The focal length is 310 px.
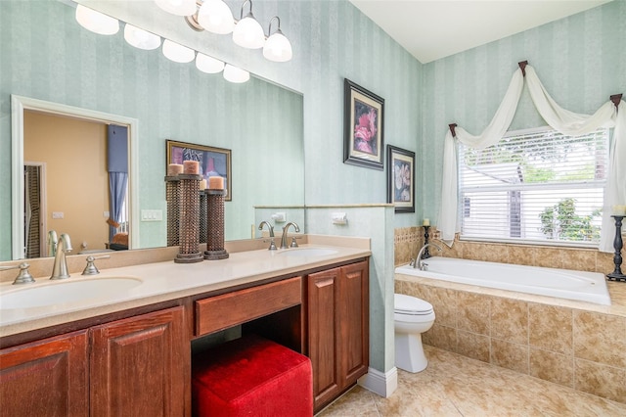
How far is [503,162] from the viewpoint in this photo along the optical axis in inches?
131

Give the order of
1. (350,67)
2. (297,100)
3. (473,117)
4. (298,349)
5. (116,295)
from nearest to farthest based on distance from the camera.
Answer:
(116,295)
(298,349)
(297,100)
(350,67)
(473,117)

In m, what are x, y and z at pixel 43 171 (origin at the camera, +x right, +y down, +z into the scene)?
(-1.04, -0.14, 1.19)

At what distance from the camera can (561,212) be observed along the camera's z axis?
2.98 meters

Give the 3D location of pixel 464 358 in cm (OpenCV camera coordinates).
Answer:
(115, 114, 233)

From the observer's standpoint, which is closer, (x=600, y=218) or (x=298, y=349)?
(x=298, y=349)

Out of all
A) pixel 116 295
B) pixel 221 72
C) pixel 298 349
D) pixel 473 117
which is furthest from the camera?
pixel 473 117

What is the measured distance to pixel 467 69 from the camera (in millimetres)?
3525

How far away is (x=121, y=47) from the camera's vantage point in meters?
1.40

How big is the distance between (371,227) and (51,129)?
1634 mm

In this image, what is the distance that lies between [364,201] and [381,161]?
1.70 ft

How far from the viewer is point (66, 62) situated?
48.6 inches

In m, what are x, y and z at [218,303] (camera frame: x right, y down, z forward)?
(-0.34, 0.35, 1.11)

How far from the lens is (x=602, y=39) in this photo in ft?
9.10

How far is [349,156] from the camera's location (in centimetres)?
268

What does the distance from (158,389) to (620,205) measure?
11.5 feet

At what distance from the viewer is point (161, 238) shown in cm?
151

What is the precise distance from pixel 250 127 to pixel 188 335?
53.0 inches

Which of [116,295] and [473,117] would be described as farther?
[473,117]

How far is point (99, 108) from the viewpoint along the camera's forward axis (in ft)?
4.36

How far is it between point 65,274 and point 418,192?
11.4 feet

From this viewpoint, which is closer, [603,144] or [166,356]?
[166,356]

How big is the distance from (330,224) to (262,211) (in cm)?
49
